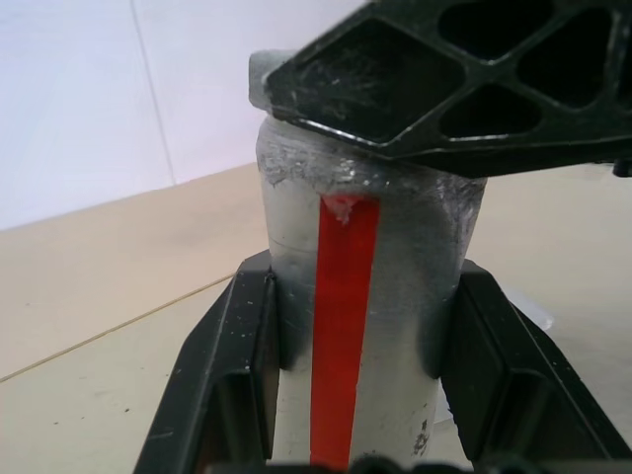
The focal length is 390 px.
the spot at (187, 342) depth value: 6.5 cm
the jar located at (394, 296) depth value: 6.8 cm
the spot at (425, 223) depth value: 6.3 cm
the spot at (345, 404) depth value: 8.0 cm
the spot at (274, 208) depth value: 7.1 cm
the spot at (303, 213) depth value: 6.5 cm
